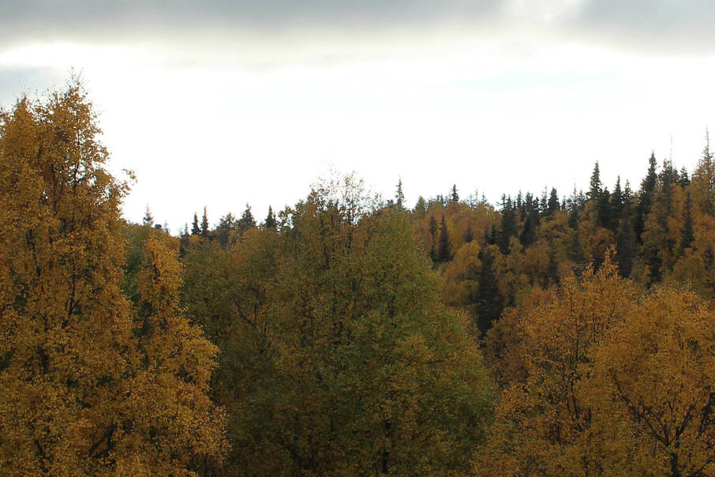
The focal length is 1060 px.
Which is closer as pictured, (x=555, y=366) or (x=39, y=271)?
(x=39, y=271)

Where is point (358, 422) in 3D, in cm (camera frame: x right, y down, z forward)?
(11, 556, 3309)

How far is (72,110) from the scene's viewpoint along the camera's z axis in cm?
2531

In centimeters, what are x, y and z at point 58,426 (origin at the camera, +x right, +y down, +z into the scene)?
(-628, 394, 2402)

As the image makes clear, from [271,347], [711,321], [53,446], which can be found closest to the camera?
[53,446]

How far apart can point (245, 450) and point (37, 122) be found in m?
14.6

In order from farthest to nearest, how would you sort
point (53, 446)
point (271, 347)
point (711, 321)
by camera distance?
point (271, 347) → point (711, 321) → point (53, 446)

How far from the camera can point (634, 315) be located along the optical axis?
31.2 metres

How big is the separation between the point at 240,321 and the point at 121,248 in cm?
1564

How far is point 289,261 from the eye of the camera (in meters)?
38.9

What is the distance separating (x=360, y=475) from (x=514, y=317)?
46.1 m

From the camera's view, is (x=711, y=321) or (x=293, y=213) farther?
(x=293, y=213)

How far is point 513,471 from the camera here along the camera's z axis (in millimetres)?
31318

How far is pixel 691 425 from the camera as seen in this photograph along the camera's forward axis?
30.2m

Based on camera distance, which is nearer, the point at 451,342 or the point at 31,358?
the point at 31,358

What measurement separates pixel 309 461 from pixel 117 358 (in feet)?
35.6

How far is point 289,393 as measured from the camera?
34209mm

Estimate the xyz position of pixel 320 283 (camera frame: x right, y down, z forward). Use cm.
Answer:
(-118, 148, 3610)

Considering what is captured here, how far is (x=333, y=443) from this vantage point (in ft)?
111

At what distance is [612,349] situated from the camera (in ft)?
100

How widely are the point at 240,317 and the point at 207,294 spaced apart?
1.53m

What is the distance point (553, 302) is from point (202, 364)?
13.3 metres

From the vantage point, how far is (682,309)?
31.5 m
